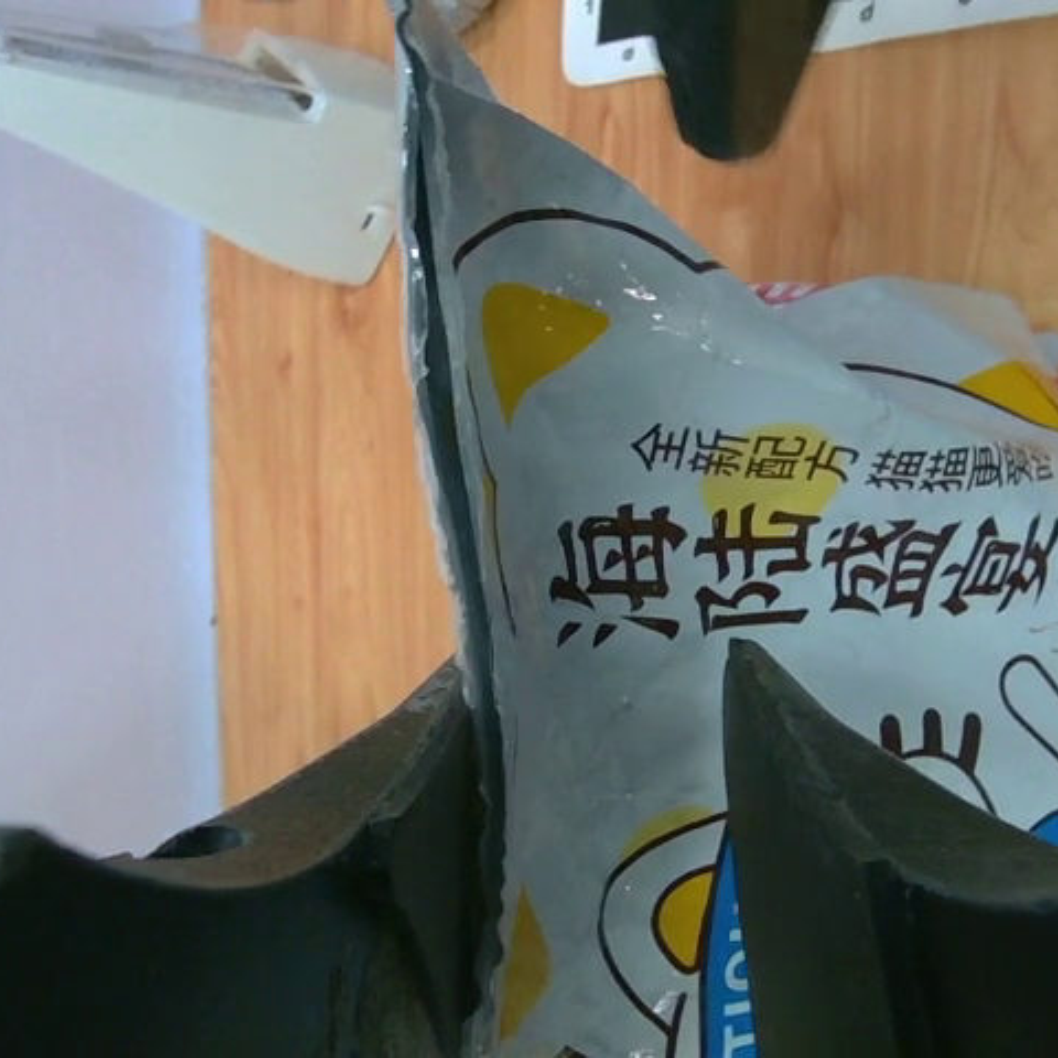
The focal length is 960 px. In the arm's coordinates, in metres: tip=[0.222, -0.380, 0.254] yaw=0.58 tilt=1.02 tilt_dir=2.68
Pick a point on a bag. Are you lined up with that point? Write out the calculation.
Bag: pixel (772, 463)
Where the gripper would land if lowered vertically: (690, 634)
Offset right in the picture ≈ 0.009 m
Offset up in the picture ≈ 0.030 m
Picture right, in the arm's axes = (cos(yaw), sin(yaw)) = (cos(0.58), sin(0.58)) = (0.836, 0.548)
Picture up, in the arm's axes = (-sin(yaw), cos(yaw)) = (-0.548, 0.836)
Move = offset right * picture right + offset up * picture up = 0.009 * (0.836, 0.548) + 0.030 * (-0.548, 0.836) = (-0.009, 0.030) m
Goal = tip + move = (0.222, -0.380) + (-0.009, 0.030) = (0.213, -0.350) m
Length of the move = sqrt((-0.009)^2 + 0.030^2) = 0.031 m
Lined up (within 0.02 m)? 0.031 >= 0.02, so no
